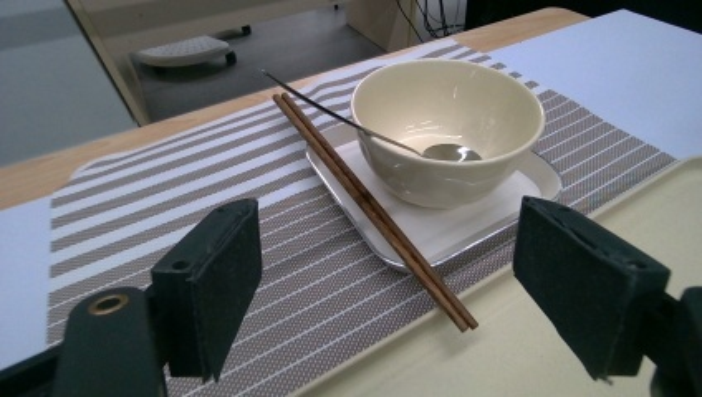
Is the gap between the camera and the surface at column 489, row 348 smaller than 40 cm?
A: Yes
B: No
A
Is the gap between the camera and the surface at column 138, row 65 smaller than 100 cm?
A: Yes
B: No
B
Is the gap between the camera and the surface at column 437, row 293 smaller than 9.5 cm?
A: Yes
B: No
B
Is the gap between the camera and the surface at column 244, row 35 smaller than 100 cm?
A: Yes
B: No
B
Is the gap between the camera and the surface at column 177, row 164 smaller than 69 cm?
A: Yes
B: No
A
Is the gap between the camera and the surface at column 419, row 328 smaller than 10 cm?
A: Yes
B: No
B
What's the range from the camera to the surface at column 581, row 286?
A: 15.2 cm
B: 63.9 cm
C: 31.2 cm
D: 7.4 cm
D
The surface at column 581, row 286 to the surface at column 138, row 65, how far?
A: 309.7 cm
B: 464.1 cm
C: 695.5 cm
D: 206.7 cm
D
